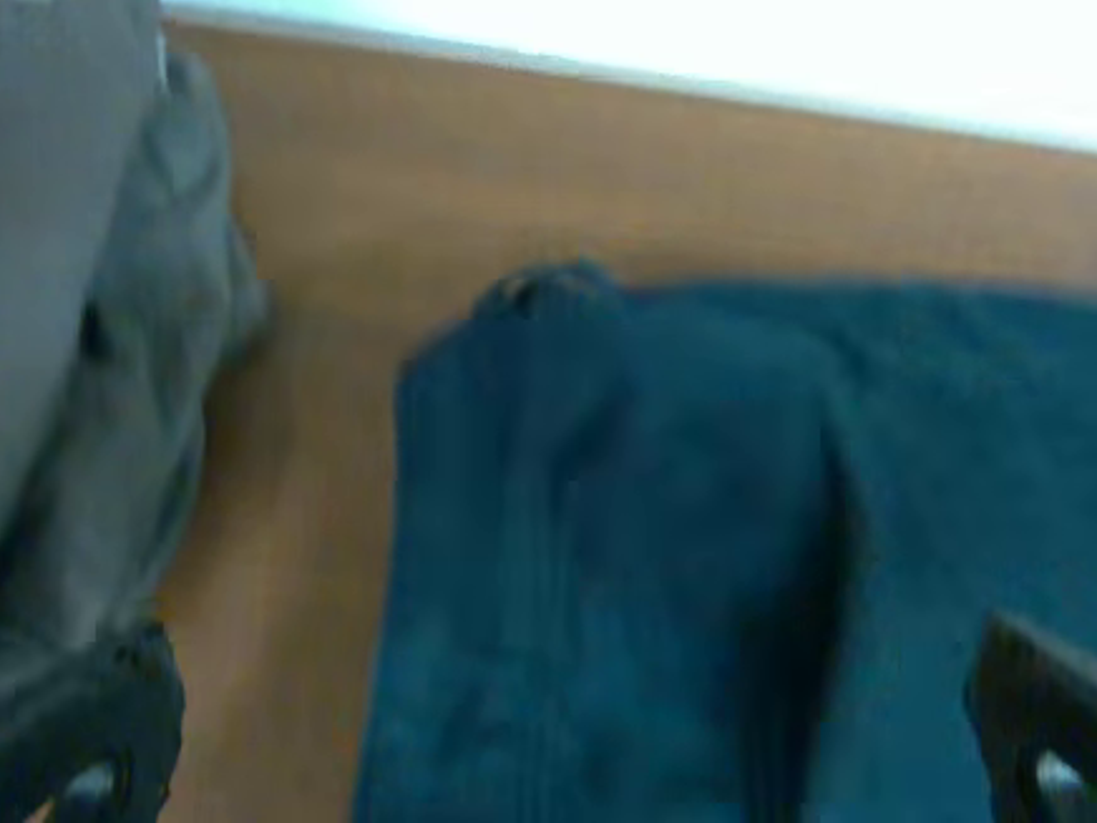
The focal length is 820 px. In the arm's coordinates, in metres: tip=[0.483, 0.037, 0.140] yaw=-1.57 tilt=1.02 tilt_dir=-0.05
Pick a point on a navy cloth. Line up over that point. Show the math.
Navy cloth: pixel (761, 534)
Spot straight below the gripper: (529, 785)
Gap right in the image ≈ 0.069 m
Gap up in the image ≈ 0.071 m
Image right, in the arm's axes = (cos(yaw), sin(yaw)) = (cos(-1.57), sin(-1.57)) = (0.001, -1.000)
Image up, in the arm's axes = (-sin(yaw), cos(yaw)) = (1.000, 0.001)
Move = gap right · image right + gap up · image up = 0.069 · (0.001, -1.000) + 0.071 · (1.000, 0.001) = (0.071, -0.069) m
Target = tip + move = (0.483, 0.037) + (0.071, -0.069) = (0.554, -0.032) m
Length of the move = √(0.071² + (-0.069)²) = 0.099 m
Lined up before moving (within 0.02 m)? 0.099 ≥ 0.02, so no
